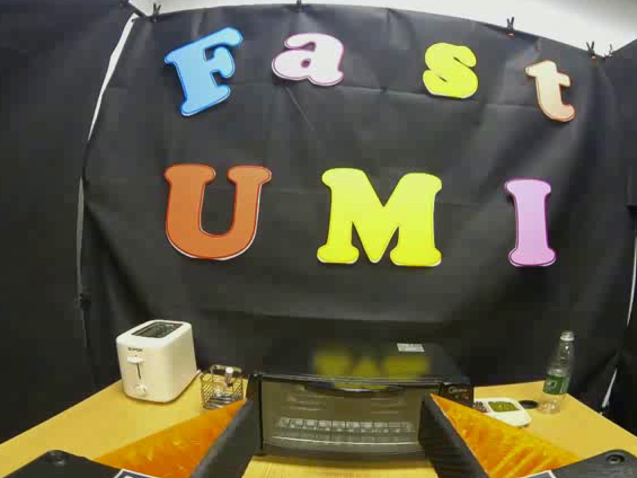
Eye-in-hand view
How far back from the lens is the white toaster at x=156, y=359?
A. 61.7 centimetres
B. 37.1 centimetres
A. 61.7 centimetres

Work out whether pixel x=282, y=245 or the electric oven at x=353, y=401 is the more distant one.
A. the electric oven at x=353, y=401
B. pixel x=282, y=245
B. pixel x=282, y=245

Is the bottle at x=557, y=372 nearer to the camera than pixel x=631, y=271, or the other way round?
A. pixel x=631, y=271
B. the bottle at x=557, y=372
B. the bottle at x=557, y=372

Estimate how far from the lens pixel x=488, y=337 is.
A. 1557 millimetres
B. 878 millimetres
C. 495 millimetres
B. 878 millimetres

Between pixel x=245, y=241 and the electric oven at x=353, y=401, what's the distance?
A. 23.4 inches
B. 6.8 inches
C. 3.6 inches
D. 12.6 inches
A. 23.4 inches

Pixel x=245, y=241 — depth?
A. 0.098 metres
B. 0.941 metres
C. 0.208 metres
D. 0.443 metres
B. 0.941 metres

